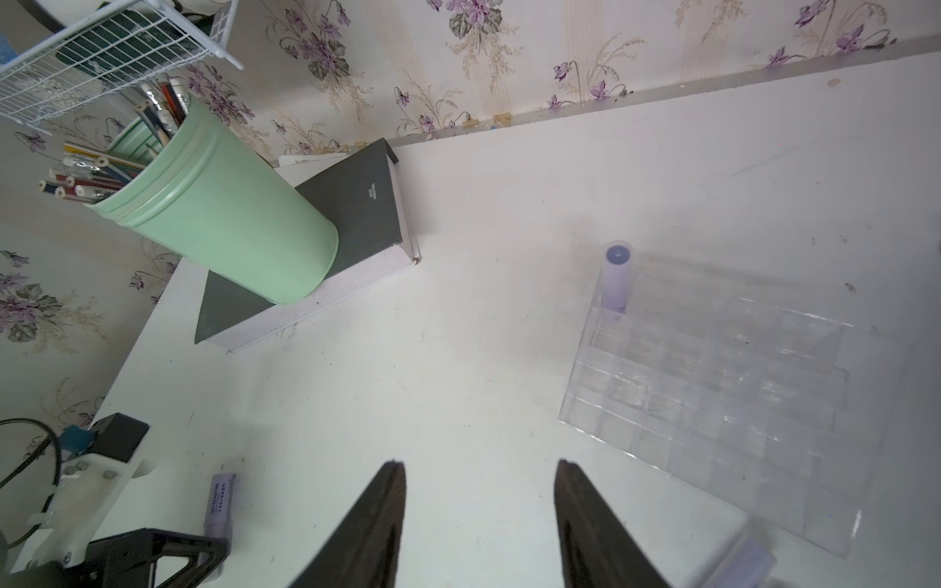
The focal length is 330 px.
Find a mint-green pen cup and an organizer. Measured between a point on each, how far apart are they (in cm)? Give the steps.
Mint-green pen cup: at (210, 203), depth ≈ 25.0 cm
Organizer: at (743, 393), depth ≈ 22.9 cm
Gap in the image plane ≈ 40.8 cm
Depth gap = 25.0 − 22.9 = 2.1 cm
Straight-line distance = √(gap in the image plane² + depth gap²) = √(40.8² + 2.1²) = 40.9 cm
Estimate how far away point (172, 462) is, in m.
0.368
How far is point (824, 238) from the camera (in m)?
0.254
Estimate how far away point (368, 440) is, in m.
0.304
